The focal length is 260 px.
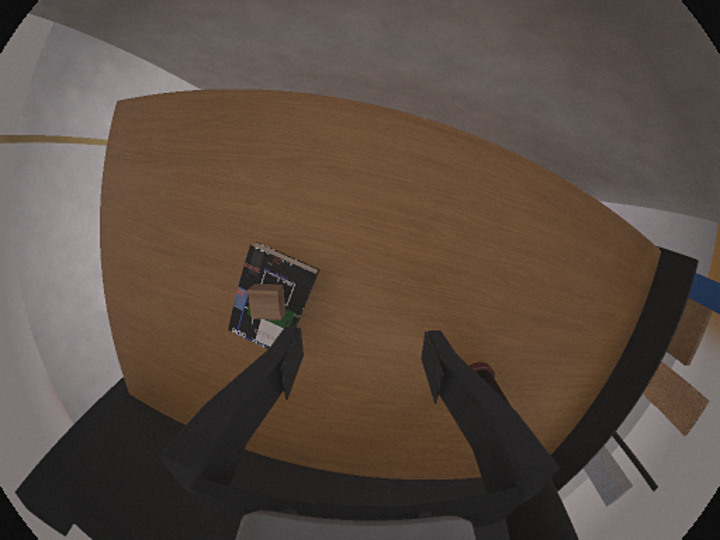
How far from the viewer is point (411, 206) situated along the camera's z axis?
0.41 m

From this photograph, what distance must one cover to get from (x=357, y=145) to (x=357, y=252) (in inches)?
7.03

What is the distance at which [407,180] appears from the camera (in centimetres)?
40.4

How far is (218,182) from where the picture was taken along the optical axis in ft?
1.34

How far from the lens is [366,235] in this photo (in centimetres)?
43.1

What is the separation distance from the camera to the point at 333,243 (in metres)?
0.44

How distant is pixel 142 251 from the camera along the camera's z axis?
0.45m

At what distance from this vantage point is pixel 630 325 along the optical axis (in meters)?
0.48

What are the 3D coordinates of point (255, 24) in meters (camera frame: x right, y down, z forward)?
(-0.193, -0.452, 0.301)

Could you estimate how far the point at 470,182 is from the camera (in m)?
0.40

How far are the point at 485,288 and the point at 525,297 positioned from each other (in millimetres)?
101

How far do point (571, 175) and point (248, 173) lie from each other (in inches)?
37.81

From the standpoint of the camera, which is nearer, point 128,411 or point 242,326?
point 242,326

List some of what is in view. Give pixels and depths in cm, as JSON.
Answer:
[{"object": "book", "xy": [270, 273], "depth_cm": 42.1}, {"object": "block", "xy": [266, 301], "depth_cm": 40.1}]

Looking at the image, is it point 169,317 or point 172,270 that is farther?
point 169,317

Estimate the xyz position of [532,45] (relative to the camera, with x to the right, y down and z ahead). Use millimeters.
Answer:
(244, -318, 213)

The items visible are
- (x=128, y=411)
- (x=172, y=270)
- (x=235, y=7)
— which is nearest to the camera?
(x=235, y=7)

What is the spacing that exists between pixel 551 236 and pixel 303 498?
87.9cm
